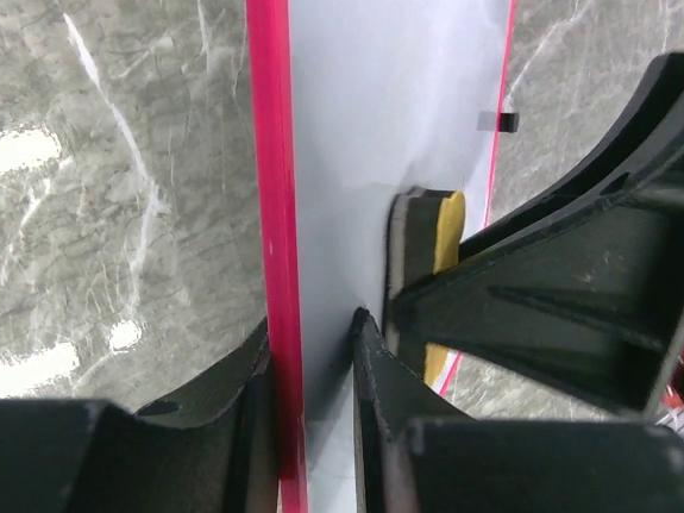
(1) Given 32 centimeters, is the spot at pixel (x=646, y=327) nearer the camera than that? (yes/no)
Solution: yes
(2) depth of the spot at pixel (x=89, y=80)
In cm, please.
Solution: 23.0 centimeters
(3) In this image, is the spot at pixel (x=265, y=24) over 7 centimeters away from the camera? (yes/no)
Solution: yes
